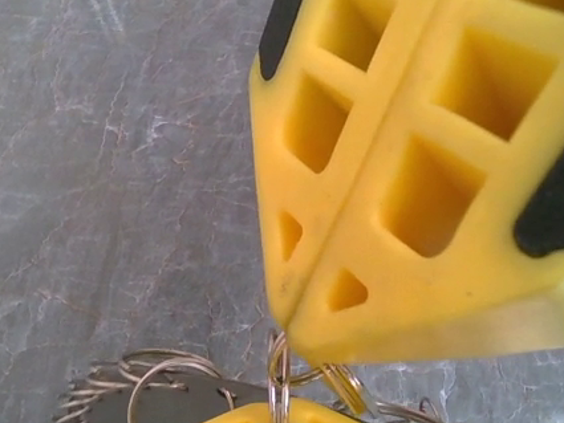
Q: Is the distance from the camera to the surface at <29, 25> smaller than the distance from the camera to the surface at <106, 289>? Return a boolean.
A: False
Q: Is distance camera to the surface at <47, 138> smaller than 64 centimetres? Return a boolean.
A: True
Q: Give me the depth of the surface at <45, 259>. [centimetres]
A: 27.9
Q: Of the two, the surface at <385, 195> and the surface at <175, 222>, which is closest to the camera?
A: surface at <385, 195>
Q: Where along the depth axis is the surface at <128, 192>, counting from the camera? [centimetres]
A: 30.5
